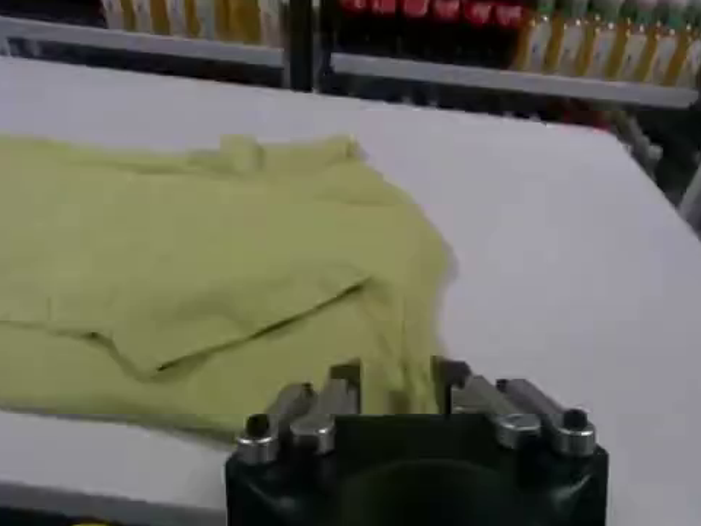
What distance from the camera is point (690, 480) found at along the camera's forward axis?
0.243 metres

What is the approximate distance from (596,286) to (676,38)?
3.352 feet

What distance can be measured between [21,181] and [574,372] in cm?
48.7

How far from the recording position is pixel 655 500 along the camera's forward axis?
234 mm

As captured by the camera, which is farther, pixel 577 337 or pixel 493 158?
pixel 493 158

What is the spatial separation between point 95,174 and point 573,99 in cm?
126.8

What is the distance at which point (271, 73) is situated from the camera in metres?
1.358

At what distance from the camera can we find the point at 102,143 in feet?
1.752

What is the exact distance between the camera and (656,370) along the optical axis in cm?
30.7

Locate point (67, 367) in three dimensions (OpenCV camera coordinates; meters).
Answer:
(-0.161, 0.060, 0.287)

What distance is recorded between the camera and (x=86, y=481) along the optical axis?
0.235 metres

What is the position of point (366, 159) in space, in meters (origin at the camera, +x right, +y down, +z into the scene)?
(0.019, -0.115, 0.540)

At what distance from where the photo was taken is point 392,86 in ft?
4.443

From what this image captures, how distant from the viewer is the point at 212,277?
0.352 meters

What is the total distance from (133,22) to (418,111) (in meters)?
0.852

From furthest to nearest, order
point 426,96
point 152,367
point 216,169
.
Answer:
point 426,96, point 216,169, point 152,367

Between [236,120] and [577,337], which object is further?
[236,120]
